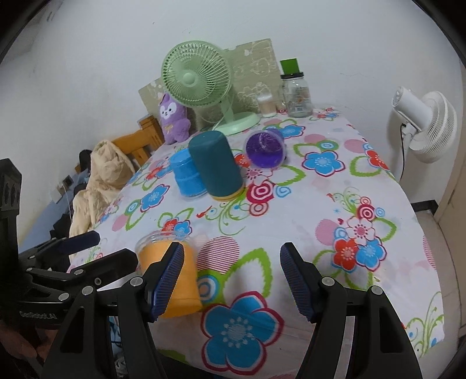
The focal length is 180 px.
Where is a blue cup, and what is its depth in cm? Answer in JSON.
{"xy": [190, 183], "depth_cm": 31.9}
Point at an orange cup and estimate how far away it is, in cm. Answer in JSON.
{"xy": [185, 300], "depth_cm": 14.7}
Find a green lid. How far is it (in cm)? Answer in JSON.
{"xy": [288, 65], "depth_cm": 39.2}
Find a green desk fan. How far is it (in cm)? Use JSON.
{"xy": [196, 70], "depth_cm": 38.4}
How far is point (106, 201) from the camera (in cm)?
67.6
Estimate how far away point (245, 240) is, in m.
0.23
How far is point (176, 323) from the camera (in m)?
0.17
